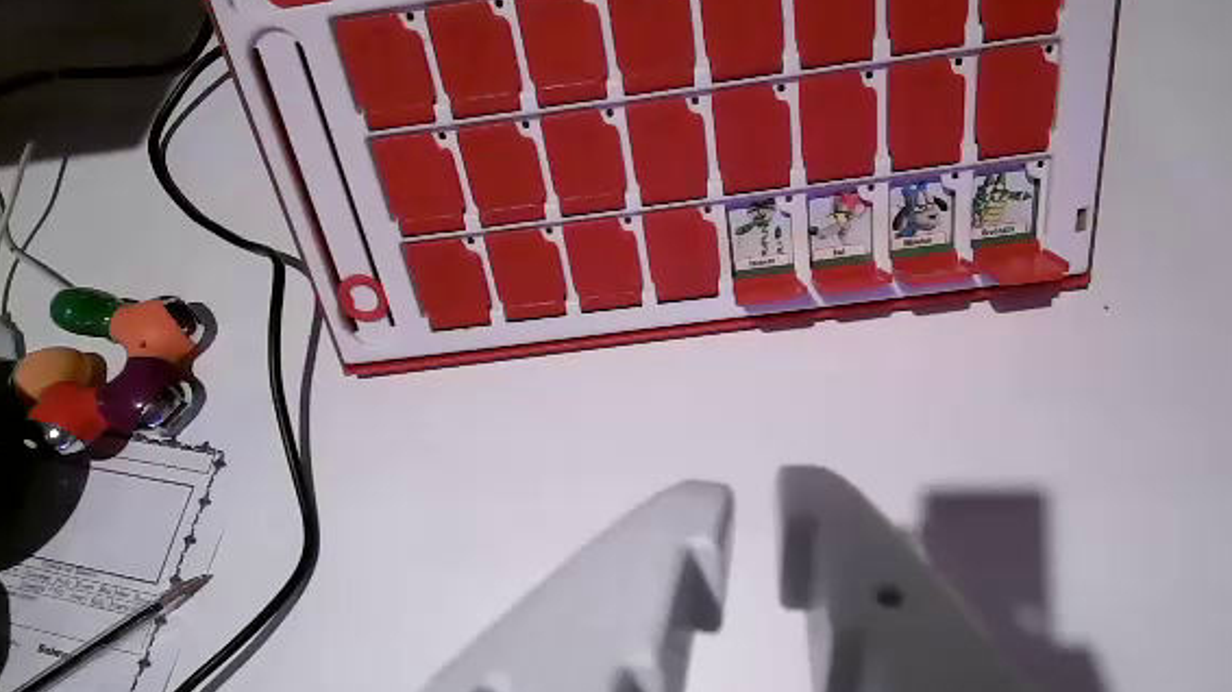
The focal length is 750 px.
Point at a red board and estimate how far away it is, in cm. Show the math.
Location: (384, 53)
Endpoints: (350, 79), (423, 59)
Size in pixels = sqrt((423 - 350)^2 + (79 - 59)^2) = 76 px
Physical size ≈ 2.7 cm
Distance = focal length * physical size / size in pixels = 750 * 2.7 / 76 = 26.6 cm
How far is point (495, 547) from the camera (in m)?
0.298
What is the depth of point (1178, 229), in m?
0.317
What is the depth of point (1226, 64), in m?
0.337
